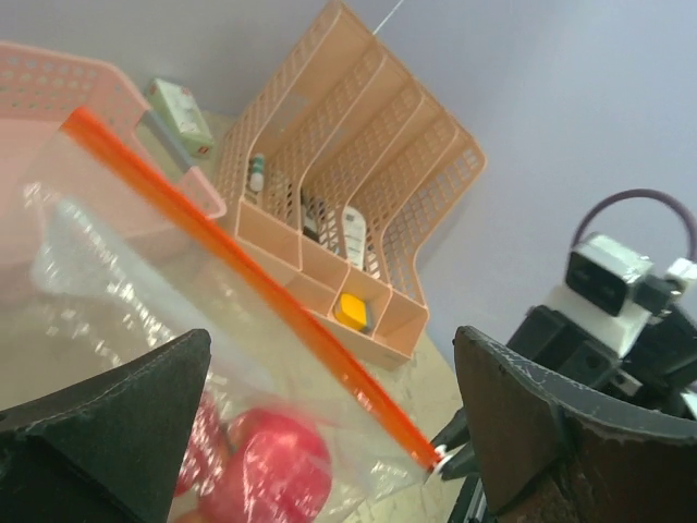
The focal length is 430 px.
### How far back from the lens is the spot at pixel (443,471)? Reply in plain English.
Roughly 241 millimeters from the viewpoint.

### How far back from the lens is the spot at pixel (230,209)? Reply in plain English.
Roughly 467 millimeters from the viewpoint.

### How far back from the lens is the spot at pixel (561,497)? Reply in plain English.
Roughly 75 millimeters from the viewpoint.

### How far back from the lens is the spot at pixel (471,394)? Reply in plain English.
Roughly 129 millimeters from the viewpoint.

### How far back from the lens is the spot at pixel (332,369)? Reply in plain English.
Roughly 223 millimeters from the viewpoint.

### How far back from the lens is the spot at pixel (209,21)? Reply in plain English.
Roughly 574 millimeters from the viewpoint.

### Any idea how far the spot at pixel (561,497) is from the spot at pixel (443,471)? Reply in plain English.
Looks like 183 millimeters.

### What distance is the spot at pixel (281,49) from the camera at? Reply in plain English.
The spot at pixel (281,49) sits about 700 millimeters away.

